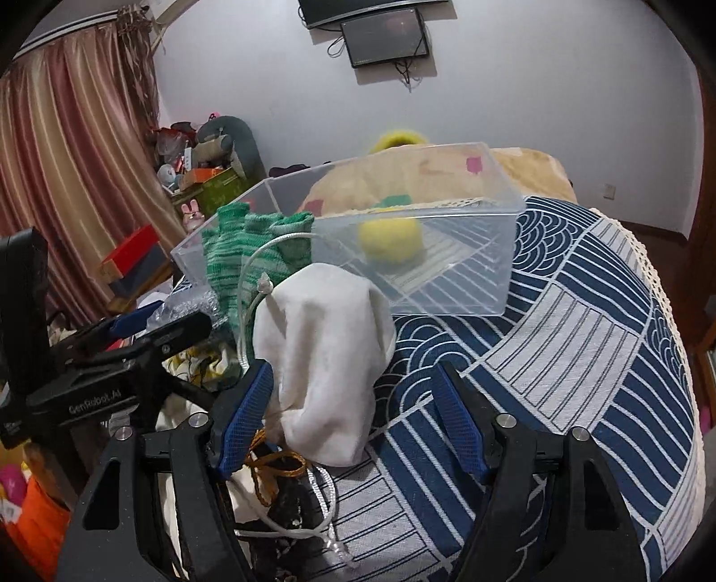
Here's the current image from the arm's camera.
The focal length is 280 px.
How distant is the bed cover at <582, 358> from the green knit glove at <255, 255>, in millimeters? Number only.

177

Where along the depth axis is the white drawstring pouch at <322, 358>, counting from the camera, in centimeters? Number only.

10.5

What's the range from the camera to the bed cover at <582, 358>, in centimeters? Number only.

10.5

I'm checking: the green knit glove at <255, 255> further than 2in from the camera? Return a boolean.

true

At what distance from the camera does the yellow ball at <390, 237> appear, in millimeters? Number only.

135

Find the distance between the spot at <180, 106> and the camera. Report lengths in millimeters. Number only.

1395

